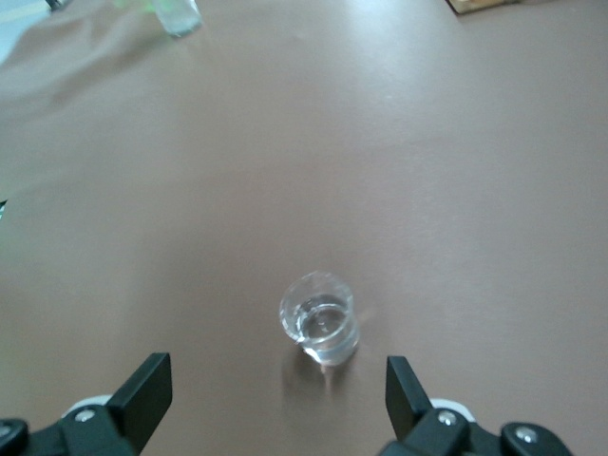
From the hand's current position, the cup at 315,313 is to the right.
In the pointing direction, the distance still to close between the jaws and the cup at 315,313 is 0.126 meters.
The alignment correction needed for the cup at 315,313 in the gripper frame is 0.019 meters to the right and 0.021 meters down.
